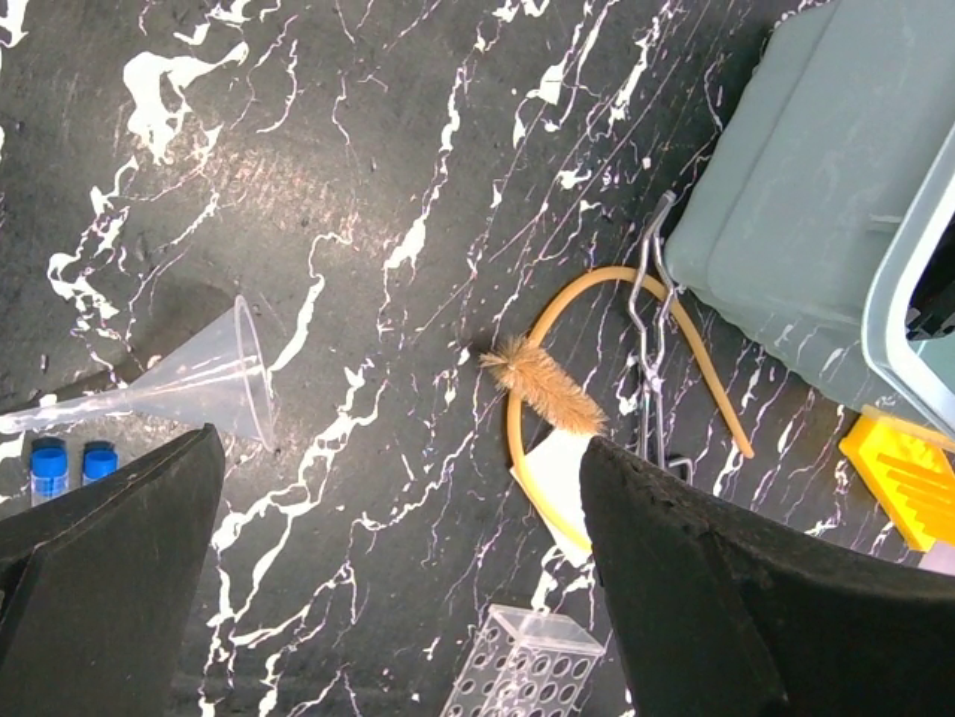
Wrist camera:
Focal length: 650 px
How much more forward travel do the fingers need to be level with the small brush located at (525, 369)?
About 127 millimeters

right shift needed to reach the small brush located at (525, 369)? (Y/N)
Y

